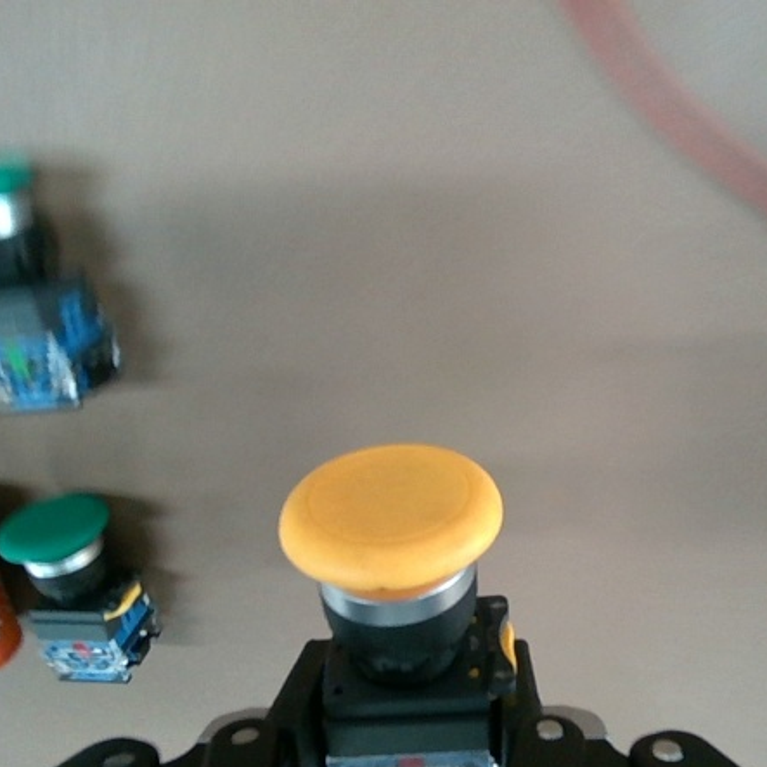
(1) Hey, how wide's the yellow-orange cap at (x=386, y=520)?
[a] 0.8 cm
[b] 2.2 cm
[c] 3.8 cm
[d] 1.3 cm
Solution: [c] 3.8 cm
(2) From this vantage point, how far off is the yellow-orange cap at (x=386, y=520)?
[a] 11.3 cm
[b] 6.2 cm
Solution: [a] 11.3 cm
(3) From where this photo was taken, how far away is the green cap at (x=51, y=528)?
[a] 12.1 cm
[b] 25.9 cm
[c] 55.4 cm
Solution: [b] 25.9 cm
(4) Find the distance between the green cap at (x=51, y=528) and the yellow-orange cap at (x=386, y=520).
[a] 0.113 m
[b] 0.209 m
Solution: [b] 0.209 m
